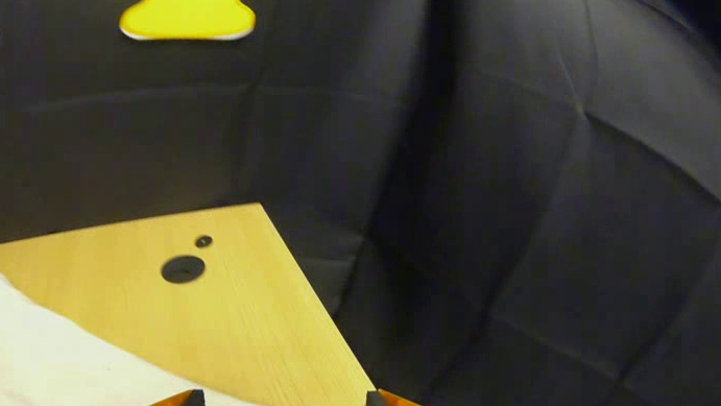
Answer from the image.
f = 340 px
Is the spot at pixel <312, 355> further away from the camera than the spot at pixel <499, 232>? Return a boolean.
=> false
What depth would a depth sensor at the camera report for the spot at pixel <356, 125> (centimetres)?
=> Approximately 54.6 centimetres.
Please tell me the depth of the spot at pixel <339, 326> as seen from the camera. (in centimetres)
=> 70.4 centimetres.
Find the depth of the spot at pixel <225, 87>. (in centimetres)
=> About 39.8 centimetres from the camera.
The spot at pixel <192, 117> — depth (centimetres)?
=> The camera is 39.3 centimetres from the spot at pixel <192, 117>.
